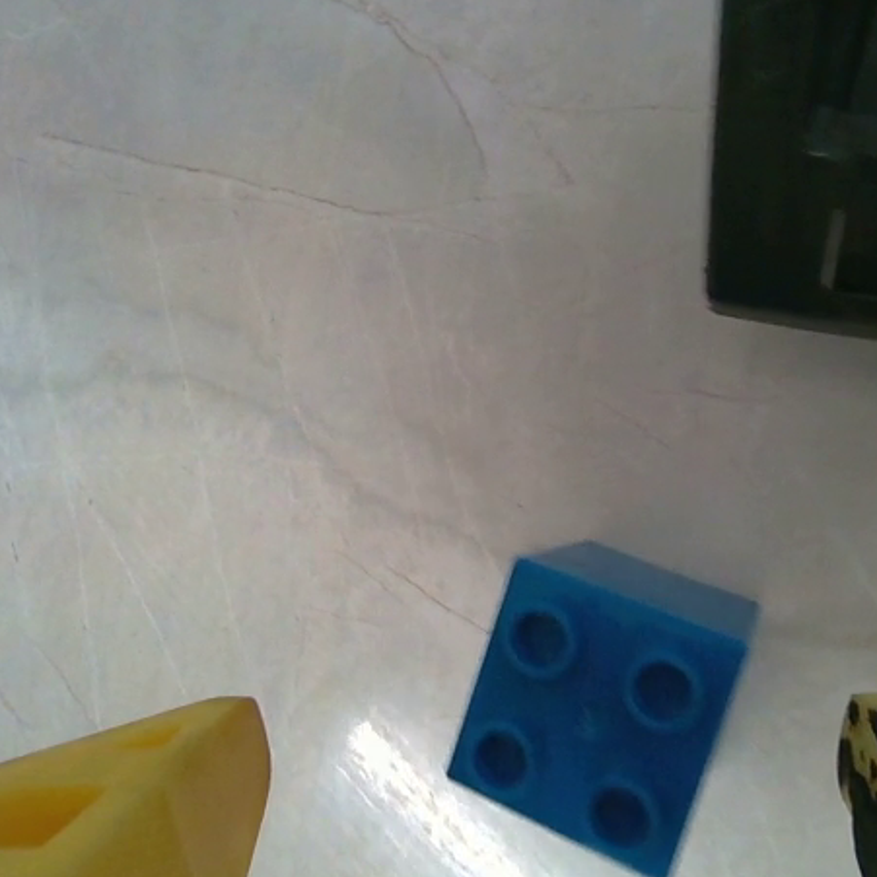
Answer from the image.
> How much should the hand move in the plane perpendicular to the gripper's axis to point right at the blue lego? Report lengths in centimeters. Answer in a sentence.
0.8 centimeters to the right and 0.9 centimeters up should do it.
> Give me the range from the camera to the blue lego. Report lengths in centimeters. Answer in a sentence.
I'd estimate 9.3 centimeters.
